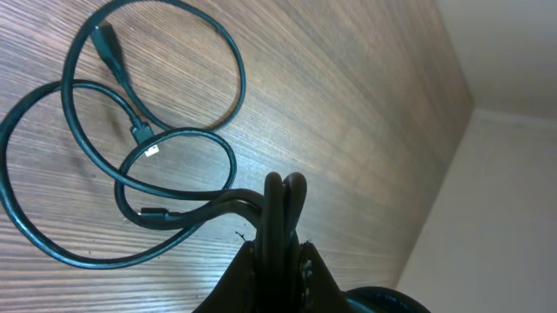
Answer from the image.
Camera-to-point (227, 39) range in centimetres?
28.2 cm
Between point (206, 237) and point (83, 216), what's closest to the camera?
point (83, 216)
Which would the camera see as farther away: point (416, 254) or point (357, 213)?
point (416, 254)
